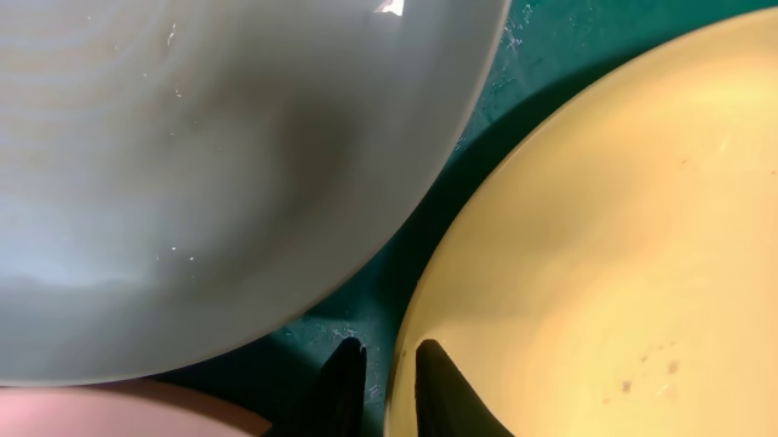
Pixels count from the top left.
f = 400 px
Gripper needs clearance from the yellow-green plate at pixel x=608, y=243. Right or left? left
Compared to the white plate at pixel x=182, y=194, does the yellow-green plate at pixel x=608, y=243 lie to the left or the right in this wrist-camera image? right
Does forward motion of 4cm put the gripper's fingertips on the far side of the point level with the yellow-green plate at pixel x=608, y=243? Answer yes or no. yes
